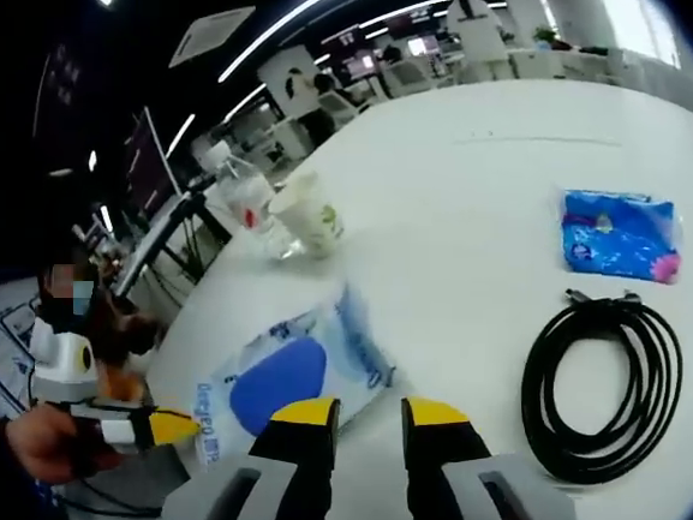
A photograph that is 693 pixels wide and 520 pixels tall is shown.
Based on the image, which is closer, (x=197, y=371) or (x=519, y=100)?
(x=197, y=371)

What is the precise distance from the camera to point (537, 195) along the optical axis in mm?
204

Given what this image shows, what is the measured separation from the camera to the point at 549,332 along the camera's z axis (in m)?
0.110

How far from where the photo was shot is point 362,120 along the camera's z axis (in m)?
0.793

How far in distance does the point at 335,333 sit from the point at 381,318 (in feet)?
0.127

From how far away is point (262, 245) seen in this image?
0.416m

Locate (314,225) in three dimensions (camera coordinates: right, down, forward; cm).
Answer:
(-3.4, -3.6, 26.2)

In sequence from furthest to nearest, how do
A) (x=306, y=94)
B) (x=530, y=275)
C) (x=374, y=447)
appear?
(x=306, y=94) > (x=530, y=275) > (x=374, y=447)

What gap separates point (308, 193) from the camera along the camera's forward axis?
0.244 m

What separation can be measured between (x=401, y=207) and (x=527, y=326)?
0.662ft

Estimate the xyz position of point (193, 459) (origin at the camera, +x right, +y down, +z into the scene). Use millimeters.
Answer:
(-173, 210, 174)

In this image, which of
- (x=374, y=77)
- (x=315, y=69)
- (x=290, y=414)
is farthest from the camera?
(x=315, y=69)

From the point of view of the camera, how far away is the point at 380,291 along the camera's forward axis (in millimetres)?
220

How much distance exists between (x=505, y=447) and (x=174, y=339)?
490mm

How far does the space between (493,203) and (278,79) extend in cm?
449.2

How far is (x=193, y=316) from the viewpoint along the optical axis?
1.248ft

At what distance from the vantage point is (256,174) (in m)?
0.291

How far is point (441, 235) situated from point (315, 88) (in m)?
2.805

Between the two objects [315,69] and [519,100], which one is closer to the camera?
[519,100]

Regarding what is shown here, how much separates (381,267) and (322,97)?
9.134 feet

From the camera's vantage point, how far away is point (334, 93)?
2233mm

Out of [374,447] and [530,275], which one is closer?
[374,447]

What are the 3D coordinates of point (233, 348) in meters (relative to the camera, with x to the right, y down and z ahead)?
(-0.134, 0.102, 0.265)
